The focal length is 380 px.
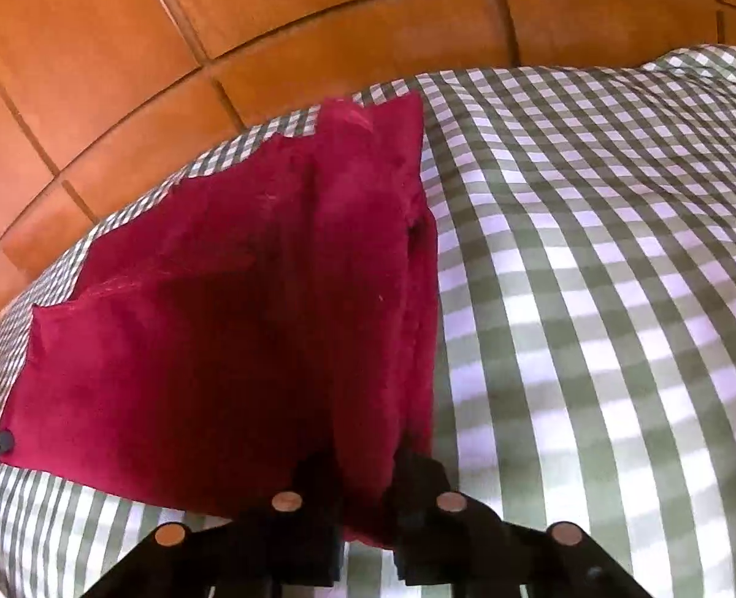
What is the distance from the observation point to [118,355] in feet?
0.697

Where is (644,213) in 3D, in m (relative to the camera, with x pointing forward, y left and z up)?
(0.172, -0.161, 0.055)

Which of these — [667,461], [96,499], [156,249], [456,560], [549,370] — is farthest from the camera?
[156,249]

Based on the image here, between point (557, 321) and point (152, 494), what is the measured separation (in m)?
0.209

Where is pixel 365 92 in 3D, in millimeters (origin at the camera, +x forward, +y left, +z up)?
(415, 3, 256)

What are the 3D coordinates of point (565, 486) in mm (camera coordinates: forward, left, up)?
(100, -66, -60)

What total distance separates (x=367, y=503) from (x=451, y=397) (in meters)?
0.062

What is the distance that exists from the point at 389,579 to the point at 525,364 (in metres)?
0.094

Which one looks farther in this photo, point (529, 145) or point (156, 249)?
point (156, 249)

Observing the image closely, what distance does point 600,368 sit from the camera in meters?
0.123

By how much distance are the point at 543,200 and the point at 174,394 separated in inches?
9.34

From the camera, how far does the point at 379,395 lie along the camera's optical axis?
0.352ft

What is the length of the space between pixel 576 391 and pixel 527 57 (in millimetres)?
465

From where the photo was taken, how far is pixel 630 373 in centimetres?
11.8

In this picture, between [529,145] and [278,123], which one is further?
[278,123]

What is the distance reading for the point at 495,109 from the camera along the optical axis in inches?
11.83

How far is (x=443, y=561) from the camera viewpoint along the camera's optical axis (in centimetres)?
6.1

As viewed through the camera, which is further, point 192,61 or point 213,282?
point 192,61

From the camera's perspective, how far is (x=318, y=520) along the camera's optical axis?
2.75 inches

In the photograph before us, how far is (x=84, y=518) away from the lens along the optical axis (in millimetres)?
154

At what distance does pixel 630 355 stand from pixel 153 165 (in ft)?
2.151

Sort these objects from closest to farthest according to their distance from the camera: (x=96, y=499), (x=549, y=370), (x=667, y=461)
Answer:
1. (x=667, y=461)
2. (x=549, y=370)
3. (x=96, y=499)

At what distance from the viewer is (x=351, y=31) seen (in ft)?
1.262
